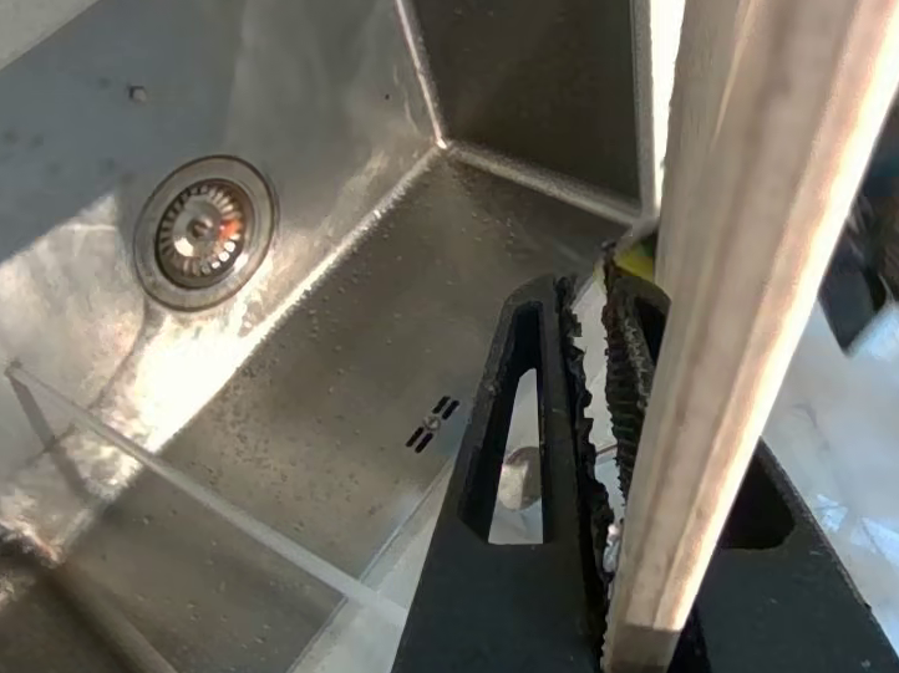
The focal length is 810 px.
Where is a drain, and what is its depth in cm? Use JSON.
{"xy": [206, 224], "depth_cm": 56.7}
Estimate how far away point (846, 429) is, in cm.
65.6
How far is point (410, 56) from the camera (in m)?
0.662
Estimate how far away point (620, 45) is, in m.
0.554
